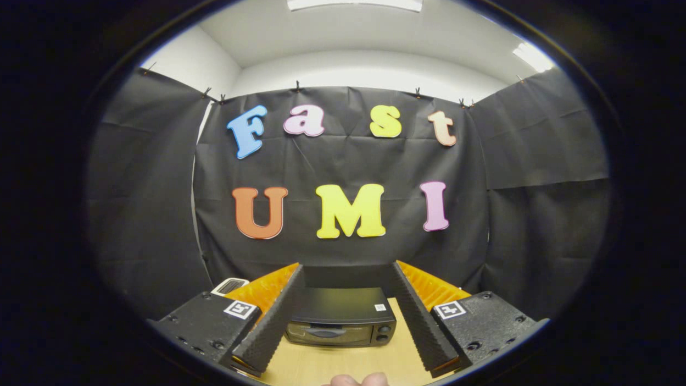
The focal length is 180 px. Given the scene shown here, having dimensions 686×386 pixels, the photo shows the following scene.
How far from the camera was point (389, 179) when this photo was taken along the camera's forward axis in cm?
91.1

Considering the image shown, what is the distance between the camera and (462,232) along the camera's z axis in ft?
2.817

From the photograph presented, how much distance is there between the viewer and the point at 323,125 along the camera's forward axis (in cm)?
91.6

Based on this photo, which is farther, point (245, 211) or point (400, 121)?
point (400, 121)

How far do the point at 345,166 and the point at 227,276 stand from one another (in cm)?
99.0

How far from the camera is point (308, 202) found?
862 mm

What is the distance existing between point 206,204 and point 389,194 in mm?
1016

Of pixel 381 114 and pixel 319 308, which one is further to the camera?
pixel 381 114

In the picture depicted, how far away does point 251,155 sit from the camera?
857mm

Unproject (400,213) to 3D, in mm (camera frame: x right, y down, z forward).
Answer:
(299, 122, 881)

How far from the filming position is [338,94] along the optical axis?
37.06 inches

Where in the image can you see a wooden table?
(345, 364)

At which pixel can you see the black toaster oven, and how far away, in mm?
(340, 323), 352 mm

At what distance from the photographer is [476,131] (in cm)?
94.9

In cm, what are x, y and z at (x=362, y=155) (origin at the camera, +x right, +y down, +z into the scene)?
(10.0, -22.5, 91.2)

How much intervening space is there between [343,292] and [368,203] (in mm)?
504

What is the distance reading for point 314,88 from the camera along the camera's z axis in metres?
0.941

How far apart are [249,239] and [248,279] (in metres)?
0.264

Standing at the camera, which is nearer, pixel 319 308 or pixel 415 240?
pixel 319 308
